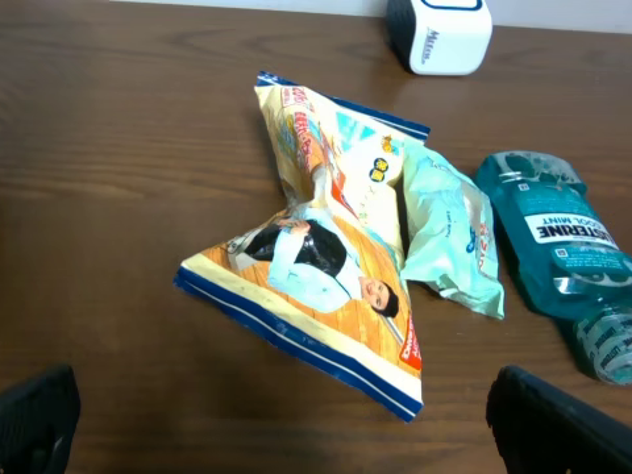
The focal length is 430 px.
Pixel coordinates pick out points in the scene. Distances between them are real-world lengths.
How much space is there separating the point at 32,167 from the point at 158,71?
166mm

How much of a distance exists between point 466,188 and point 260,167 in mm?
151

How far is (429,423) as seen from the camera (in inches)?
8.76

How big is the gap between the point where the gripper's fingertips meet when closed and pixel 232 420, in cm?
12.8

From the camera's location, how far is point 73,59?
397mm

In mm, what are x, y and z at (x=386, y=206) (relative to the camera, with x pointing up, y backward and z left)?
(20, -288, -46)

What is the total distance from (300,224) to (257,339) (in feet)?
0.263

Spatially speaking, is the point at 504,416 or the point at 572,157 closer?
the point at 504,416

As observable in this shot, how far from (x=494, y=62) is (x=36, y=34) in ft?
1.690

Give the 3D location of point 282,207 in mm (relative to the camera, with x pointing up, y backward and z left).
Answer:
(21, -308, 25)

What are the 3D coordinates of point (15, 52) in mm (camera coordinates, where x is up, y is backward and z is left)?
(181, -392, 294)

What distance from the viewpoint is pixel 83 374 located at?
0.676ft

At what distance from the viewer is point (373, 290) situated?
0.209 m

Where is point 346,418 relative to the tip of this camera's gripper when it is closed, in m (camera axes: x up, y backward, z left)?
(-0.057, -0.122, -0.024)

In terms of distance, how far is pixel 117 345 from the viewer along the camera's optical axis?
22.0 cm

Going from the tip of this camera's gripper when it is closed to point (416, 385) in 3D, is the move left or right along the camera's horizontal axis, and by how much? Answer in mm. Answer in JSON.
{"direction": "right", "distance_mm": 58}

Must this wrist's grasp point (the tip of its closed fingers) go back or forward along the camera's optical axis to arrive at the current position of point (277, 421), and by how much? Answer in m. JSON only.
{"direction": "forward", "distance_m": 0.114}

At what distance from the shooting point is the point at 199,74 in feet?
1.354

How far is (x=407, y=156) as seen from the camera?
11.95 inches

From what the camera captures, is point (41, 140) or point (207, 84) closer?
point (41, 140)

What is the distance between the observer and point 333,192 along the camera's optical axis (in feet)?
0.705

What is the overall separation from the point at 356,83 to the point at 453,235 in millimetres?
253

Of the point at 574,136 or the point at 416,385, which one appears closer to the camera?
the point at 416,385

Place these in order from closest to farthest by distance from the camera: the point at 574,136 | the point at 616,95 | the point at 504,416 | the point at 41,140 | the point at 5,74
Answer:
the point at 504,416, the point at 41,140, the point at 5,74, the point at 574,136, the point at 616,95

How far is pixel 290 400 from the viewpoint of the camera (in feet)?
0.711

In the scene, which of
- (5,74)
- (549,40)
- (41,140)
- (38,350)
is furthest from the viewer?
(549,40)

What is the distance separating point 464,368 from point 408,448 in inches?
2.33
